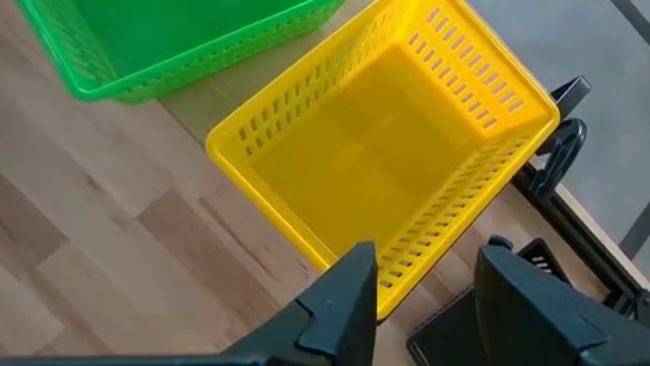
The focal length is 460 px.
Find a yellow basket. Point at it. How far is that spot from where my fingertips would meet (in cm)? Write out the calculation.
Where the fingertips would meet: pixel (429, 259), depth ≈ 10.9 cm
Yellow basket: pixel (372, 149), depth ≈ 27.9 cm
Ahead = object depth - fingertip depth = 27.9 - 10.9 = 17.0 cm
Right of the fingertips ≈ -1.8 cm
Down from the fingertips ≈ -3.8 cm
Total distance = √(ahead² + right² + down²) = √(17.0² + (-1.8)² + (-3.8)²) = 17.5 cm
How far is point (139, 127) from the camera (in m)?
0.382
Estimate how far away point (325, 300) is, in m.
0.073
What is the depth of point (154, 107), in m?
0.388
